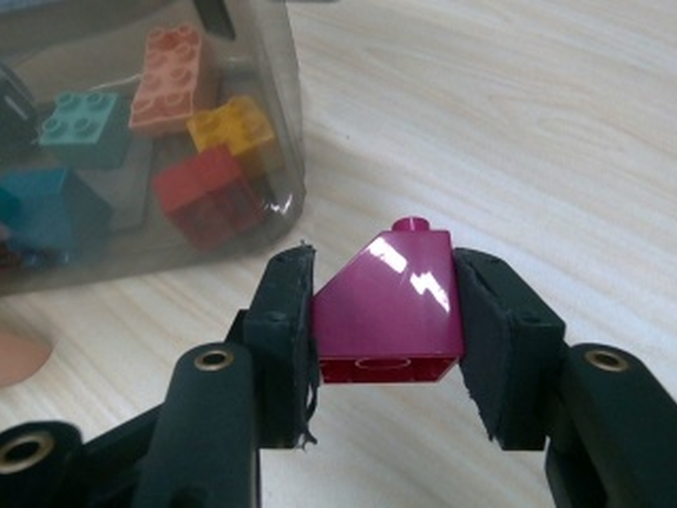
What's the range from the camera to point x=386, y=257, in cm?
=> 10.6 cm
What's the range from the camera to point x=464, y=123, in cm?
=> 21.1 cm
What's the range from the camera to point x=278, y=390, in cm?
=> 7.3 cm
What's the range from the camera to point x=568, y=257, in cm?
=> 17.4 cm
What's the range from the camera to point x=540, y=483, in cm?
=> 14.2 cm
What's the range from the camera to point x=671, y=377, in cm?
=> 14.9 cm
